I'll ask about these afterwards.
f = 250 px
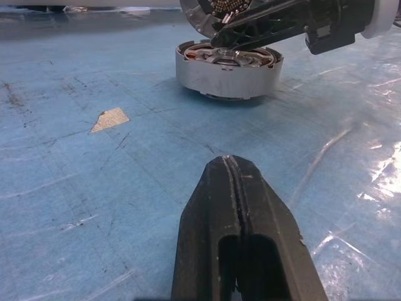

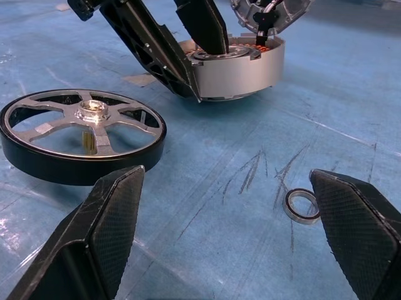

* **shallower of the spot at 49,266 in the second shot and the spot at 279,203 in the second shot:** the spot at 49,266 in the second shot
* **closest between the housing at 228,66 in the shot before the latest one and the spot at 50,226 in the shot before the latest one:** the spot at 50,226 in the shot before the latest one
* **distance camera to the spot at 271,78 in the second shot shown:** 0.174m
